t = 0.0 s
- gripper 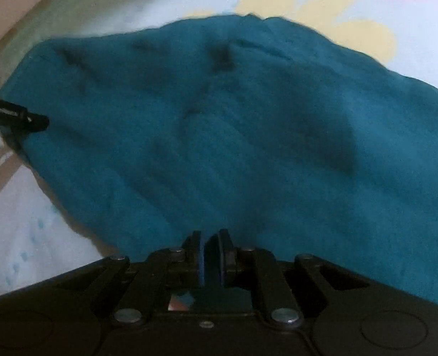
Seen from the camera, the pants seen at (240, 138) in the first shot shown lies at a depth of 14.0 centimetres.
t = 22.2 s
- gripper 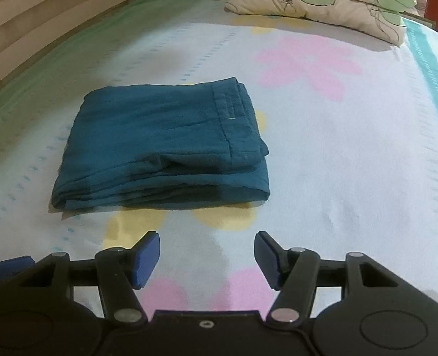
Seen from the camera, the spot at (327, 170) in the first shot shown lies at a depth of 12.2 centimetres.
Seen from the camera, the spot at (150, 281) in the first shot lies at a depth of 6.9 centimetres.
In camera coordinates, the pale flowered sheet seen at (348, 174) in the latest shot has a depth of 29.1 centimetres.
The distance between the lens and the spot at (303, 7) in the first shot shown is 19.1 centimetres.
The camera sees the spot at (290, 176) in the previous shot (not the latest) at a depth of 12.6 centimetres.
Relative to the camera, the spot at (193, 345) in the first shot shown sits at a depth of 4.7 centimetres.
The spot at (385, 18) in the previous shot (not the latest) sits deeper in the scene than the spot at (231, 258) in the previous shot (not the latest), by 7.4 centimetres.
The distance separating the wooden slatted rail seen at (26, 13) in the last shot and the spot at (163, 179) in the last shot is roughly 80.1 centimetres.
